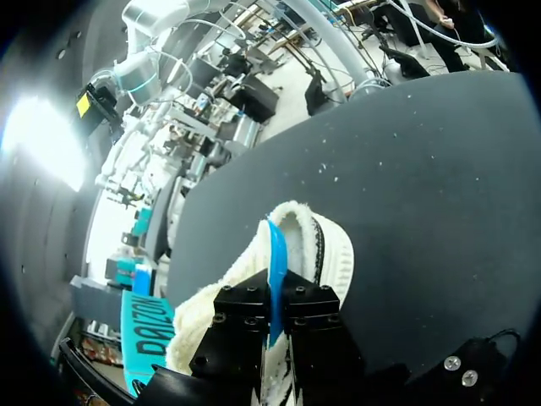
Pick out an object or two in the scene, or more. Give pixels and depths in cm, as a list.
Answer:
- thin blue insole (275, 255): 10.4 cm

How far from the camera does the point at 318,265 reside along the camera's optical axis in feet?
0.37

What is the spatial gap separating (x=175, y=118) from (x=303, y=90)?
61.31 inches

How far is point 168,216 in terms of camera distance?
1.03 metres

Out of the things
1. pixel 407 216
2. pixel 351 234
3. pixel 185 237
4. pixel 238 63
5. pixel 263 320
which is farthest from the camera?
pixel 238 63

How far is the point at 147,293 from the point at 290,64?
369.1cm

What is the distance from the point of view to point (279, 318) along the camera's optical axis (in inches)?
3.39

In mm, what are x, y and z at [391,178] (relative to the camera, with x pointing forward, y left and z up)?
(131, -101, 26)

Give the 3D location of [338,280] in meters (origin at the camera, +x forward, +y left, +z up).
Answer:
(0.123, -0.048, -0.055)

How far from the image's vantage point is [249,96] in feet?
5.65

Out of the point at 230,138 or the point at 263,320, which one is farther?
the point at 230,138

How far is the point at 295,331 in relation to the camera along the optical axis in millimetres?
62

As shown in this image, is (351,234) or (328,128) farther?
(328,128)

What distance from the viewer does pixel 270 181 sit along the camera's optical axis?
0.835ft

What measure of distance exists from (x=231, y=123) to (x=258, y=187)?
1.84 meters

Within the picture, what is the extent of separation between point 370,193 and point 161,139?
13.389 ft

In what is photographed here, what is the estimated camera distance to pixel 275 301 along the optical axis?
8.9 cm

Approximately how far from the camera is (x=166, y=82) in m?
3.66
